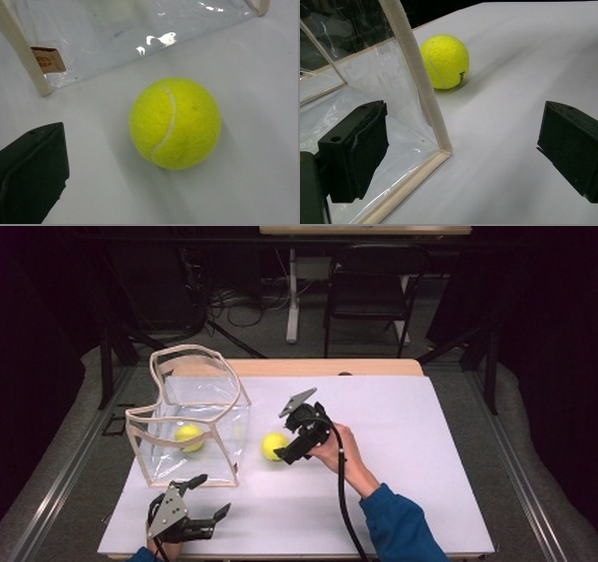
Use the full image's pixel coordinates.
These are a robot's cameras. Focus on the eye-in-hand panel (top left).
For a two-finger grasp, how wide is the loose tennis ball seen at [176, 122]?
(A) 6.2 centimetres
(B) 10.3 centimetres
A
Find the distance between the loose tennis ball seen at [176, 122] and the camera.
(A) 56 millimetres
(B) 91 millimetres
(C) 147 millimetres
C
